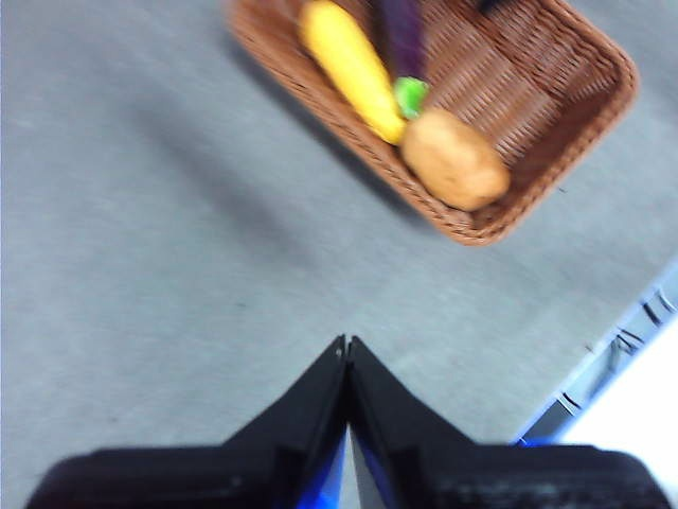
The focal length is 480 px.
Actual length of the potato located at (456,163), please.
Answer:
9.8 centimetres
The potato located at (456,163) — how wide is it in reality?
Answer:
6.5 centimetres
